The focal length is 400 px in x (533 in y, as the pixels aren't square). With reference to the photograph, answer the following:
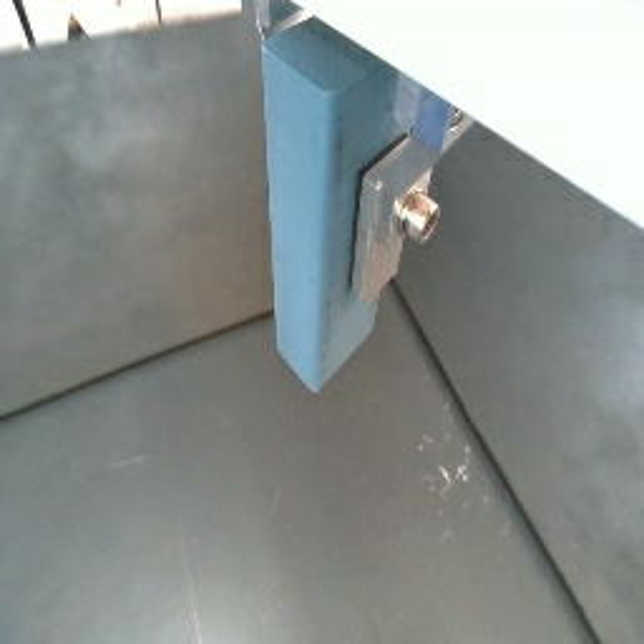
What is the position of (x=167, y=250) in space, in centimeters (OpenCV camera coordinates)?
(-13.3, -5.1, 35.5)

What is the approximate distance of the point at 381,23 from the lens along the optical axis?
78mm

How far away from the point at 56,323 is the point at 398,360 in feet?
1.007

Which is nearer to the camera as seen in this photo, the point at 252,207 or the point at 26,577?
the point at 26,577

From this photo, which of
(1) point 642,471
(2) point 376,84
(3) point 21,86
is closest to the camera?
(2) point 376,84

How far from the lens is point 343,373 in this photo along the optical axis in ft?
1.223

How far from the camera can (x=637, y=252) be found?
0.284 metres

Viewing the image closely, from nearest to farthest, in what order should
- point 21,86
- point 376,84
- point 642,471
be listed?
point 376,84
point 642,471
point 21,86

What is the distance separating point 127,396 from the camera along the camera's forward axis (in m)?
0.349

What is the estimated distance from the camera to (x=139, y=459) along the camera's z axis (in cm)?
32.2

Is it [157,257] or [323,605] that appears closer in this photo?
[323,605]

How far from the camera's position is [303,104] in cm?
10.4

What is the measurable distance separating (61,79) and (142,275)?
0.431ft

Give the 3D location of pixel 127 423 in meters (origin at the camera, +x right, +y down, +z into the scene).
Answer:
(-0.161, 0.064, 0.336)

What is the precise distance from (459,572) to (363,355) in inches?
6.29

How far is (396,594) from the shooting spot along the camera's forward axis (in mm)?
284

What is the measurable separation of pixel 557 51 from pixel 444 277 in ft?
1.081

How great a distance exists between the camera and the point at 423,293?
1.304 feet

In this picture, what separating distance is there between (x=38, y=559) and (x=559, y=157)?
1.170 ft

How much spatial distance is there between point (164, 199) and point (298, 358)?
24.1cm

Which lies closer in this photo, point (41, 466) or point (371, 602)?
point (371, 602)

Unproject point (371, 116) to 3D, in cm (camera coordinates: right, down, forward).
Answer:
(1.6, -4.4, 11.0)

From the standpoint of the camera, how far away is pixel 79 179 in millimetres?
326
